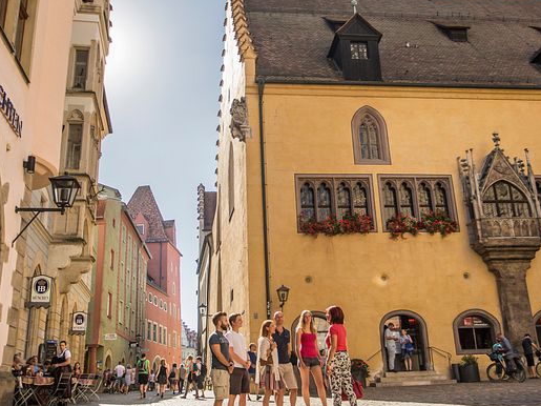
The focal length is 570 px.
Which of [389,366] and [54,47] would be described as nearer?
[54,47]

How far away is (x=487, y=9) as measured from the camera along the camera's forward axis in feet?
99.2

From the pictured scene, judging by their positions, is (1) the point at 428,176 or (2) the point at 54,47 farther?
(1) the point at 428,176

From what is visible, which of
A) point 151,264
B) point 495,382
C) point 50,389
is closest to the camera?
point 50,389

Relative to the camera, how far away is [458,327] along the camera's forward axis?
20.0 meters

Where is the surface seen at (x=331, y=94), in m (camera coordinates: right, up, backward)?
(2.38, 4.26, -22.23)

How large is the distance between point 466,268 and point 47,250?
1451 centimetres

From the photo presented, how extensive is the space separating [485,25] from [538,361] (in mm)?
16907

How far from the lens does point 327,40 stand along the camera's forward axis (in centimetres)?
2512

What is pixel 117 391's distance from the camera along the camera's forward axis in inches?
1134

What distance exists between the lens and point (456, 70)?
24081 millimetres

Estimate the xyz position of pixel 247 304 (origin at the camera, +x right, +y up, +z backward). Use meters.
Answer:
(-0.80, -3.47, -19.39)

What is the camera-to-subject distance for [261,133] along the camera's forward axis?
21.1 metres

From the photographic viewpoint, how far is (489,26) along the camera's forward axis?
92.7 ft

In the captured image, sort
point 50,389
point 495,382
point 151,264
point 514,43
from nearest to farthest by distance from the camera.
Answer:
point 50,389, point 495,382, point 514,43, point 151,264

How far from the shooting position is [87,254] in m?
20.0

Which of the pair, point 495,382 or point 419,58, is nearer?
point 495,382

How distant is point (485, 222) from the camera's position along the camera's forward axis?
20579 mm

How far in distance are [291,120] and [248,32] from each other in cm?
443

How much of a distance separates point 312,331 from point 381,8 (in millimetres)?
23369

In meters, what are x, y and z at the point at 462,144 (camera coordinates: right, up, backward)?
(7.53, 2.29, -22.41)

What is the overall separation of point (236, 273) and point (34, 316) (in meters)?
8.45

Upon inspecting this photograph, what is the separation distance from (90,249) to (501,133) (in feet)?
55.4
